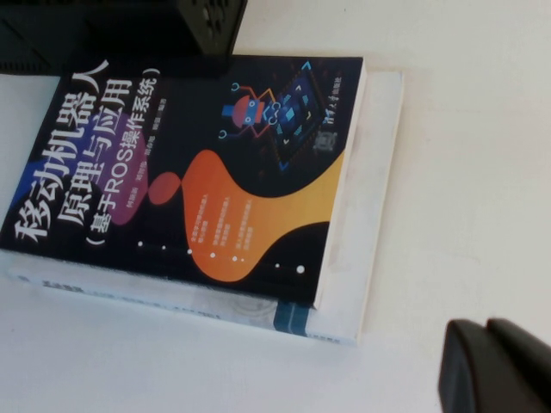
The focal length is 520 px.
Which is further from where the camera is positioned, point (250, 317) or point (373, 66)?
point (373, 66)

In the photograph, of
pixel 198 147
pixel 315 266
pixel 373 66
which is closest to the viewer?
pixel 315 266

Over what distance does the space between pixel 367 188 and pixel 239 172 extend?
8.5cm

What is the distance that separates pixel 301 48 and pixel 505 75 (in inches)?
6.17

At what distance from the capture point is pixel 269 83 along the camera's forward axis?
0.368m

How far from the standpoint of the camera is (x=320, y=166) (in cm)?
33.5

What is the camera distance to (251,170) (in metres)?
0.345

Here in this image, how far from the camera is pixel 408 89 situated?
0.392m

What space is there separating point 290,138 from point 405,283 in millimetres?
121

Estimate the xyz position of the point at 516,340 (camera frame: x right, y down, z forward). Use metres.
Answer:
(0.047, 0.024, 0.103)

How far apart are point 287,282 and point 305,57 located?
0.532ft

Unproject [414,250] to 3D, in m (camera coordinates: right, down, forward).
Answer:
(0.093, 0.022, 0.345)

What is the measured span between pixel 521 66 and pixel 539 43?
0.077 ft

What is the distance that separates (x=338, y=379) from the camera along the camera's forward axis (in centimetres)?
32.6

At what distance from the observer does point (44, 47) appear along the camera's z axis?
44.2cm

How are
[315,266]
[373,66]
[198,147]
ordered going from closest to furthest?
1. [315,266]
2. [198,147]
3. [373,66]

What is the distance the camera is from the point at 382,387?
31.9 centimetres

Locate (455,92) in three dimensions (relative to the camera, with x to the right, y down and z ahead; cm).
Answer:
(13.2, -9.1, 38.1)

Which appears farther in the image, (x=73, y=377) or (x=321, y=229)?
(x=73, y=377)

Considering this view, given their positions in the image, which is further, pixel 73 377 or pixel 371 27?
pixel 371 27

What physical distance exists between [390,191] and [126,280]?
19.2cm

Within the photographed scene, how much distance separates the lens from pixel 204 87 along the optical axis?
380 millimetres

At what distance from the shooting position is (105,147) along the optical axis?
1.243 feet
